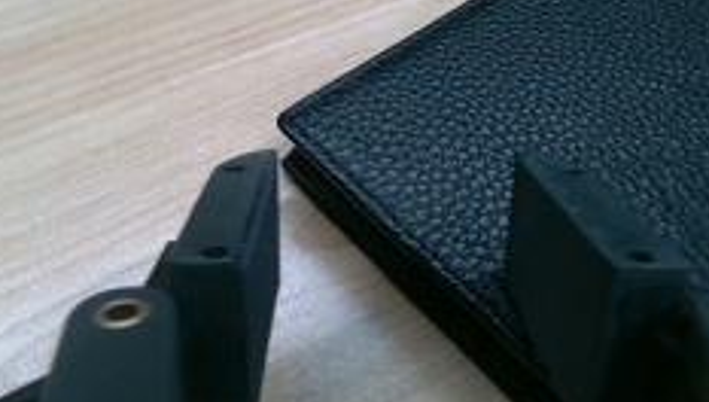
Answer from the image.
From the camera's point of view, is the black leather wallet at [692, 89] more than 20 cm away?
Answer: no
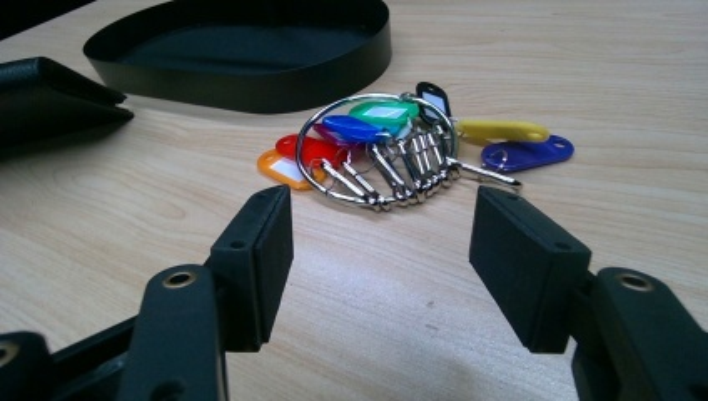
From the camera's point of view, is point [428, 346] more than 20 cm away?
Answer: no
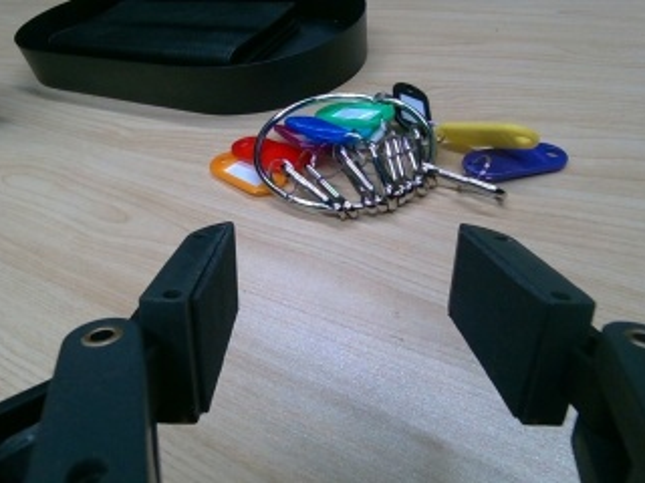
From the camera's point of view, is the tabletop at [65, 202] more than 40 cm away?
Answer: no
